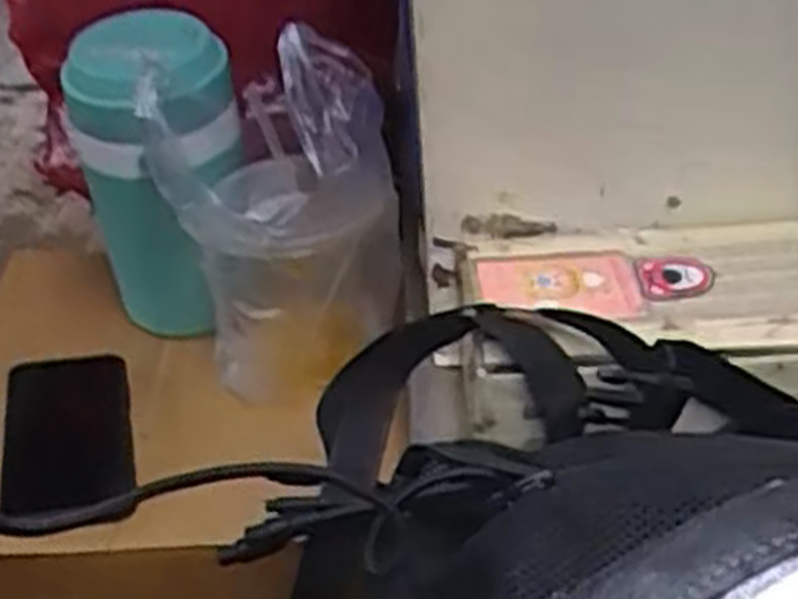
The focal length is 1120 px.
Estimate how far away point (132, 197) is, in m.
0.687
